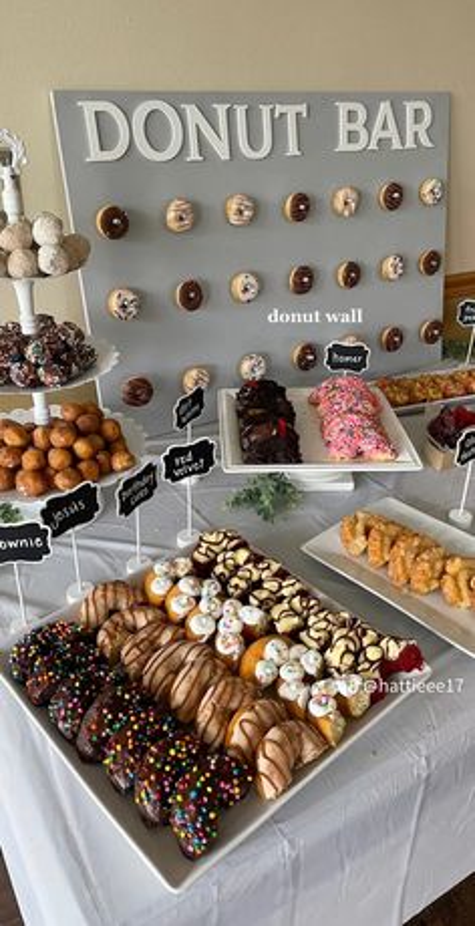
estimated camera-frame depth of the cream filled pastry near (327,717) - 1.14 m
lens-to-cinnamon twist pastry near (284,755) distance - 1.10 m
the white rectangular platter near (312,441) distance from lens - 1.67 m
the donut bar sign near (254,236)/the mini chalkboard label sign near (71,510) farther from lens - The donut bar sign
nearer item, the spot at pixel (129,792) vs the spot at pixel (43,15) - The spot at pixel (129,792)
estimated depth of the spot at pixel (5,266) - 1.37 m
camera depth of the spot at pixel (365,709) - 1.17 m
